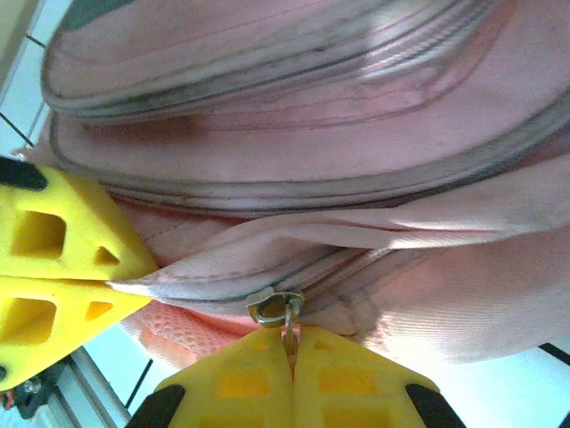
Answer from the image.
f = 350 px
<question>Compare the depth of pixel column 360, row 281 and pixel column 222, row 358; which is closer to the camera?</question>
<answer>Pixel column 222, row 358.</answer>
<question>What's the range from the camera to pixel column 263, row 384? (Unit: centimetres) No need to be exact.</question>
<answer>Approximately 7 centimetres.</answer>
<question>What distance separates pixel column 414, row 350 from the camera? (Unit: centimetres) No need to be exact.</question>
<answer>Approximately 10 centimetres.</answer>
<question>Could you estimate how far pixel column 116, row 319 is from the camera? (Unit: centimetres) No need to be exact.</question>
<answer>Approximately 9 centimetres.</answer>
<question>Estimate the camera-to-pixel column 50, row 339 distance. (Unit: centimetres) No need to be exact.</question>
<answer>Approximately 8 centimetres.</answer>
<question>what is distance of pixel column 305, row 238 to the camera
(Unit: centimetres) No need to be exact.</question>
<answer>Approximately 9 centimetres.</answer>
